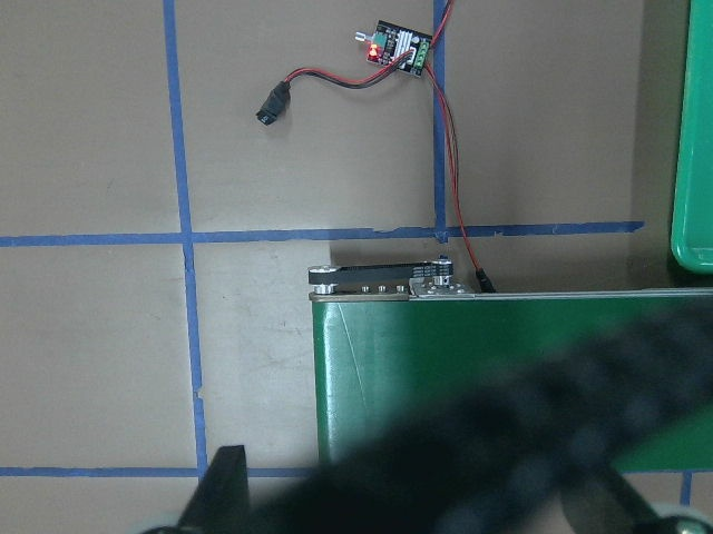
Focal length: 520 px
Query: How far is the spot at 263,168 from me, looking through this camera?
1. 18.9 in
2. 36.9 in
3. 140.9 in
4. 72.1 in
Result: 1
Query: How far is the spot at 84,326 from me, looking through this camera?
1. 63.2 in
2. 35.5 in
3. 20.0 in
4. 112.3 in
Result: 3
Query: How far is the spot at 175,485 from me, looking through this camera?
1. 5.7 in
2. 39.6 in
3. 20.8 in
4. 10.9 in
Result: 3
